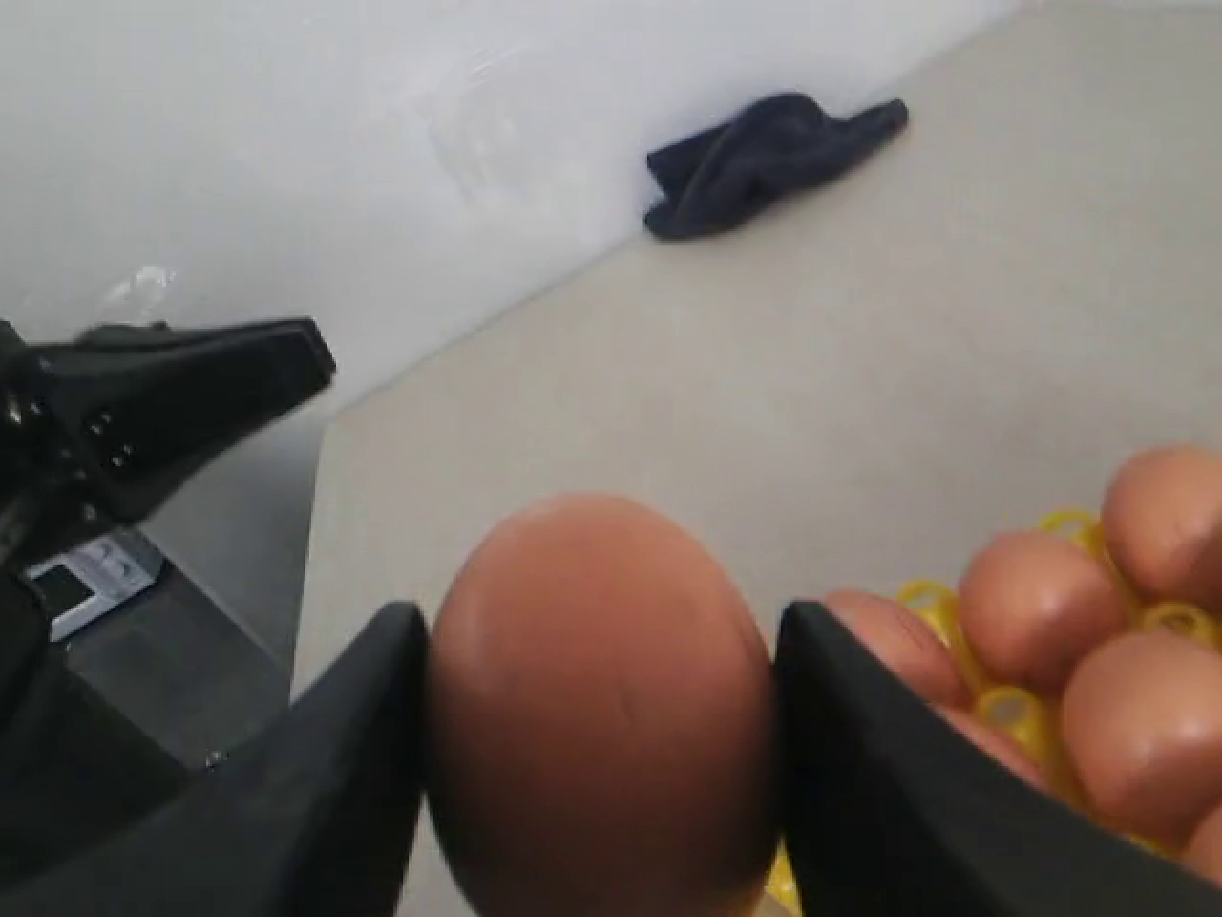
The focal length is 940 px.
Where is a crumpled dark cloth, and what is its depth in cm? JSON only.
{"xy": [764, 159], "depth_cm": 66.9}
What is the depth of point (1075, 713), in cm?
21.8
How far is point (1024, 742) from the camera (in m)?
0.23
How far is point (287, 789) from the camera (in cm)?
7.6
